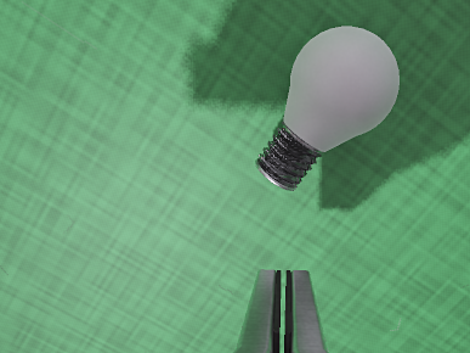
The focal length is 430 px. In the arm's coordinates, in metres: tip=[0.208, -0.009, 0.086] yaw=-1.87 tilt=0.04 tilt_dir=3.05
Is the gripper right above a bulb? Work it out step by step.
Bulb: at (330, 100)
Where the gripper would land: (283, 229)
Gap right in the image ≈ 0.010 m
Gap up in the image ≈ 0.046 m
Image right, in the arm's axes = (cos(yaw), sin(yaw)) = (cos(-1.87), sin(-1.87)) = (-0.295, -0.956)
Image up, in the arm's axes = (-sin(yaw), cos(yaw)) = (0.956, -0.295)
Move = gap right × image right + gap up × image up = 0.010 × (-0.295, -0.956) + 0.046 × (0.956, -0.295) = (0.041, -0.023) m
Goal = tip + move = (0.208, -0.009) + (0.041, -0.023) = (0.249, -0.032) m
Distance to move = √(0.041² + (-0.023)²) = 0.047 m
Lined up (within 0.02 m)? 0.047 ≥ 0.02, so no
